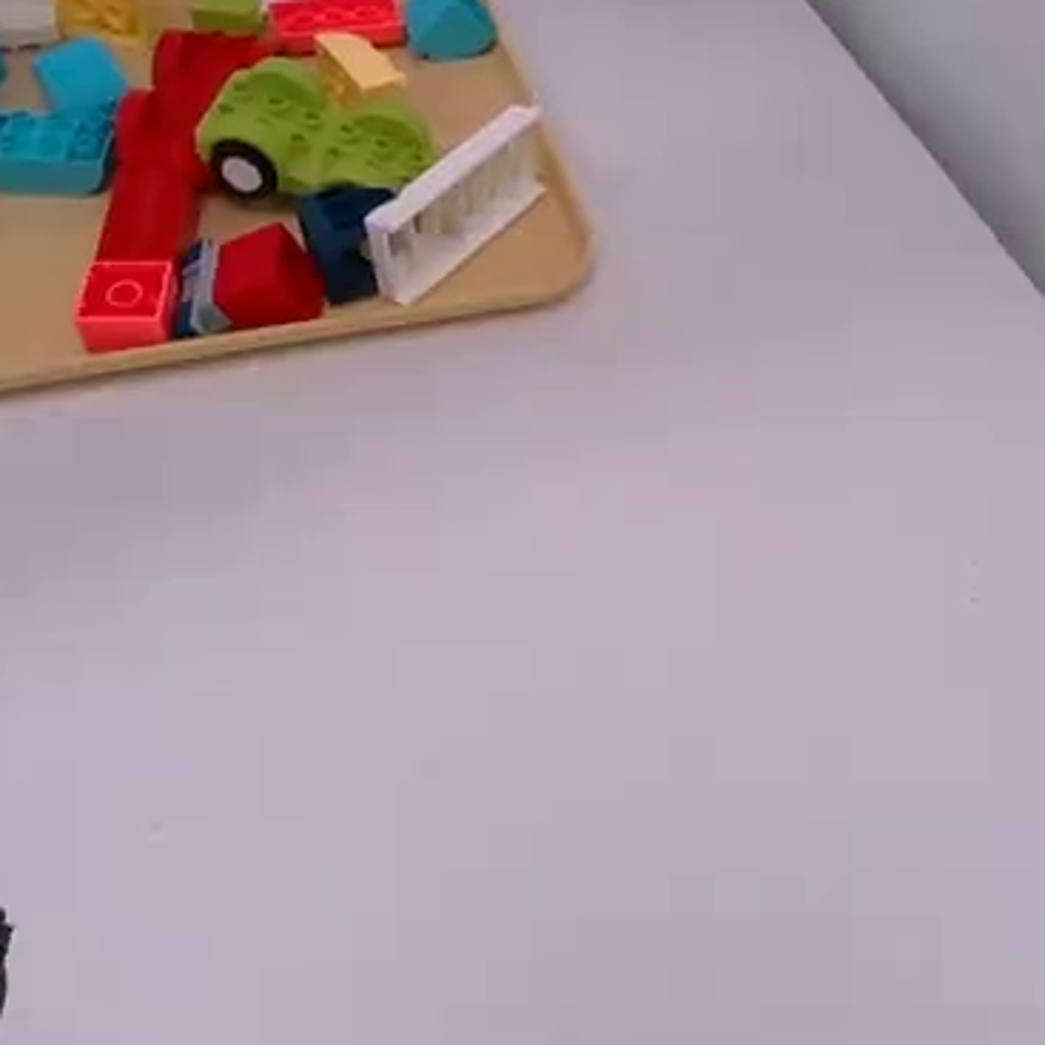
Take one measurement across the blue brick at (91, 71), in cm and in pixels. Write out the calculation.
Actual span: about 3.4 cm
Endpoints: (46, 92), (116, 61)
Apparent span = sqrt((116 - 46)^2 + (92 - 61)^2) = 77 px
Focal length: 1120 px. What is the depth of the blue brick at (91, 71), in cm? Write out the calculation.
Distance from the camera = focal length * actual span / apparent span = 1120 * 3.4 / 77 = 49.5 cm
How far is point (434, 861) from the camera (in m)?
0.329
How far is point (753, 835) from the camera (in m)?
0.338
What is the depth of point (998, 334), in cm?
46.8
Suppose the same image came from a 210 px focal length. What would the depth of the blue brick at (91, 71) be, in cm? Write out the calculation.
Distance from the camera = focal length * actual span / apparent span = 210 * 3.4 / 77 = 9.3 cm
